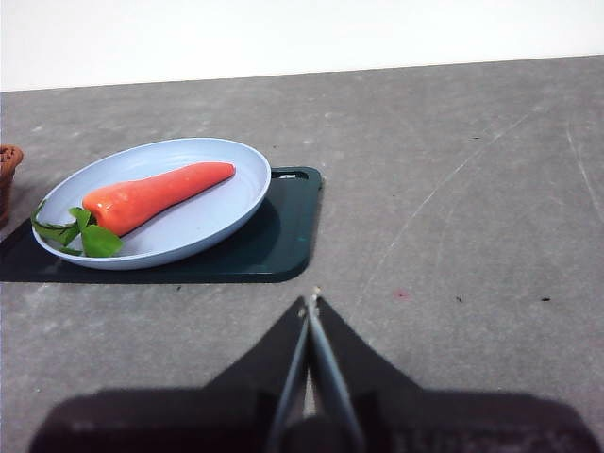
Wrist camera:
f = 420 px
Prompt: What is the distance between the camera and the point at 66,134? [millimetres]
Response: 598mm.

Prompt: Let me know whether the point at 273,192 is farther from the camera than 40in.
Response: No.

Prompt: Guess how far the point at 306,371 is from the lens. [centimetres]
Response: 11.5cm.

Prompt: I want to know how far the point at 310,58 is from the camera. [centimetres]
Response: 72.5cm.

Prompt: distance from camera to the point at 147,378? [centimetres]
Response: 25.1cm.

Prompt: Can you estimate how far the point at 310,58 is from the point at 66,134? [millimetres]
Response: 395mm.

